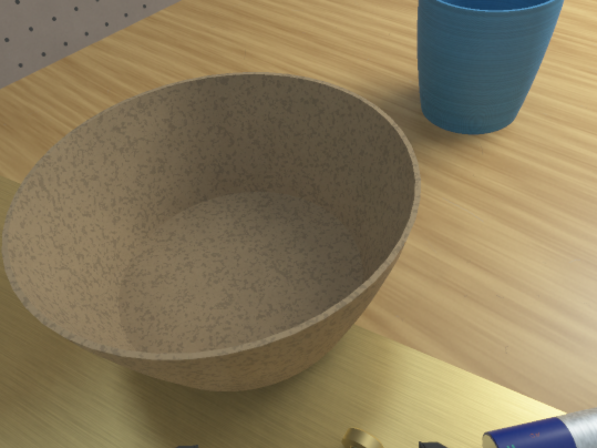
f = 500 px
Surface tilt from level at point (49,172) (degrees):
78
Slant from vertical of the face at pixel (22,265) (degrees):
12
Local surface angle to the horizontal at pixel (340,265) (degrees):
0
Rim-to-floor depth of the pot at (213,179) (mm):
59
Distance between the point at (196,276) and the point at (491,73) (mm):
189
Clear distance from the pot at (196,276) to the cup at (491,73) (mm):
76
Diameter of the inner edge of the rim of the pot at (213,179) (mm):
155
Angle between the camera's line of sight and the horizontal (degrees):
45
